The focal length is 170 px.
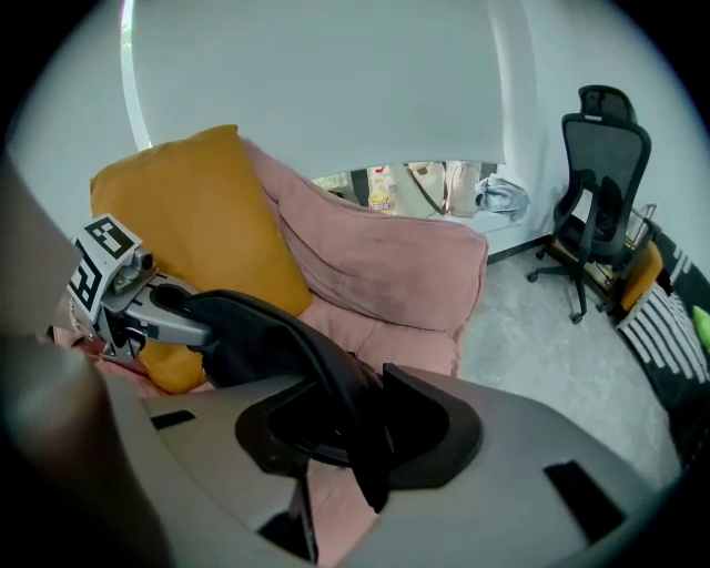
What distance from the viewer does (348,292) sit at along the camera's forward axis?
292 mm

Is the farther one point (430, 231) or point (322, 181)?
point (322, 181)

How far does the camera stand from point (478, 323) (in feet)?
2.34

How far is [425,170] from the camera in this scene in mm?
694

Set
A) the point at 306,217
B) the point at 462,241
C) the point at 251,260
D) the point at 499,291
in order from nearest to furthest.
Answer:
the point at 462,241, the point at 251,260, the point at 306,217, the point at 499,291

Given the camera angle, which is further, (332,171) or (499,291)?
(499,291)

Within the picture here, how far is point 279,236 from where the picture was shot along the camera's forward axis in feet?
1.05

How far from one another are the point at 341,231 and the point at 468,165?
29.21 inches

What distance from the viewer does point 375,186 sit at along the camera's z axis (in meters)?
0.66

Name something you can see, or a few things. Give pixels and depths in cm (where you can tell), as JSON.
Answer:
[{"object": "seat", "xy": [377, 266], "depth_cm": 24.6}, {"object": "grey floor", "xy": [534, 332]}, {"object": "office chair", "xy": [599, 188]}, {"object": "cushion", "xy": [188, 211]}, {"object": "strap", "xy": [277, 332]}]

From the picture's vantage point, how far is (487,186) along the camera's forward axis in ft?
2.55

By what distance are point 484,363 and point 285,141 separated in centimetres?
121.8

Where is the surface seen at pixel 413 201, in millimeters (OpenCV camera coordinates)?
(263, -367, 691)

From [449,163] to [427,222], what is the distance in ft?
2.53

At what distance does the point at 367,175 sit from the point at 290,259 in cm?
60.8

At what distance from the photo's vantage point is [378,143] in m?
0.59

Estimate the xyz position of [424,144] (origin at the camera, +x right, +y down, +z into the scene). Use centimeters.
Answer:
(32.0, -63.6, 61.1)

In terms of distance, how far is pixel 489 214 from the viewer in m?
0.71
